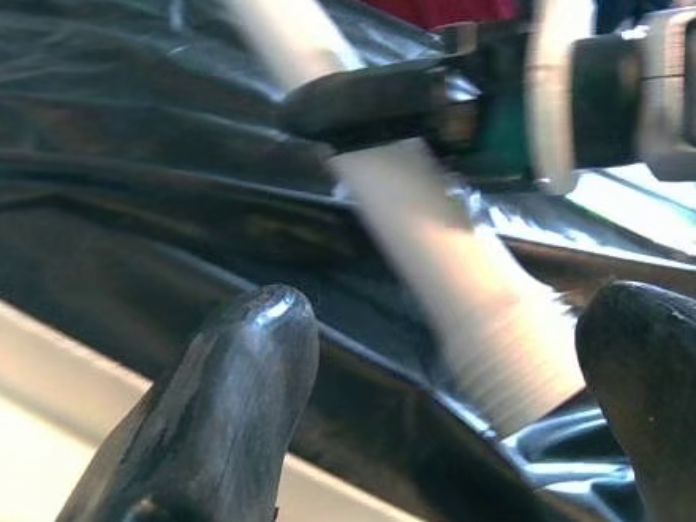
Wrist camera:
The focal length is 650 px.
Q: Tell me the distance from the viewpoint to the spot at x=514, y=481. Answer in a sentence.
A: Relative to the camera, the spot at x=514, y=481 sits at a depth of 21.4 cm.
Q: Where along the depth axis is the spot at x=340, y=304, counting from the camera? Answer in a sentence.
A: The distance between the camera and the spot at x=340, y=304 comes out to 26.5 cm.
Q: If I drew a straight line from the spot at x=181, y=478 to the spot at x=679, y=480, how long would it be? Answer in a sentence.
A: The distance from the spot at x=181, y=478 to the spot at x=679, y=480 is 5.5 cm.
